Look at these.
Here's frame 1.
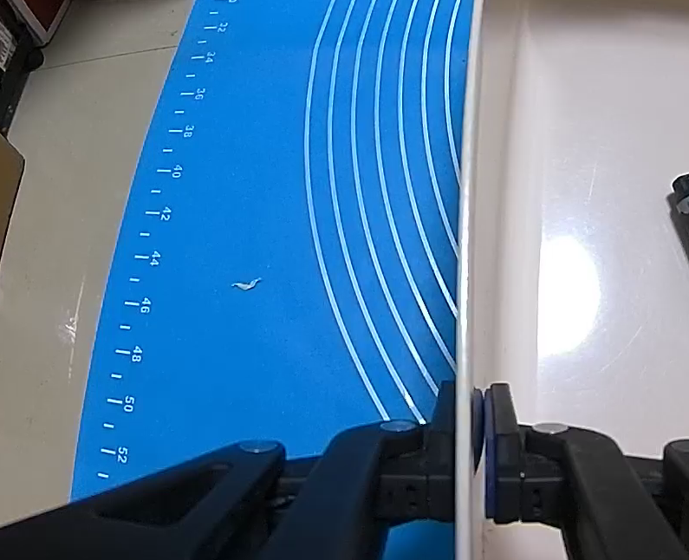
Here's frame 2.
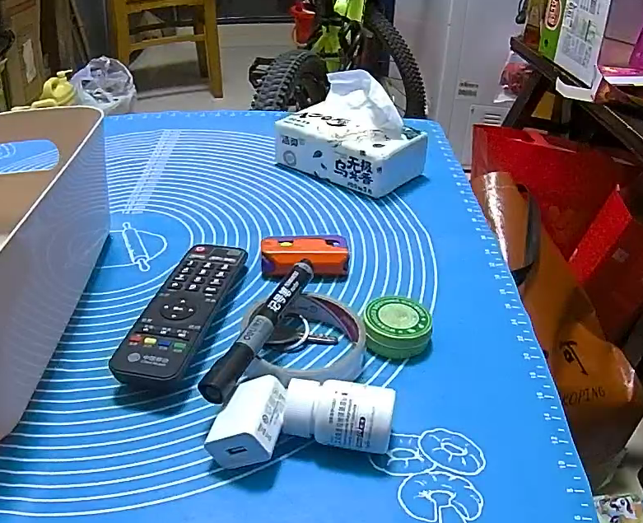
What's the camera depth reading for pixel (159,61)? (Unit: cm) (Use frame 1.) I'd estimate 90.3 cm.
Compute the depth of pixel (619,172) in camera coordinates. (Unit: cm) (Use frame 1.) About 23.6 cm from the camera.
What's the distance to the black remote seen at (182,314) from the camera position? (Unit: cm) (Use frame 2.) Maybe 41.4 cm.
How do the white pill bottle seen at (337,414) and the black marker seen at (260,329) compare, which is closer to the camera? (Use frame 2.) The white pill bottle is closest.
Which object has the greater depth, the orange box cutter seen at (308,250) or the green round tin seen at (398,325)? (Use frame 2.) the orange box cutter
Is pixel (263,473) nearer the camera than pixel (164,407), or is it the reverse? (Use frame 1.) Going with pixel (263,473).
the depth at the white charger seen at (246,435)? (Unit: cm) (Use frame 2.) Roughly 31.4 cm from the viewpoint.
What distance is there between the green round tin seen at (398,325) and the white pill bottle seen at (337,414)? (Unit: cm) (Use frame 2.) approx 10.6 cm
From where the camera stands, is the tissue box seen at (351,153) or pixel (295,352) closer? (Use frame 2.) Pixel (295,352) is nearer the lens.
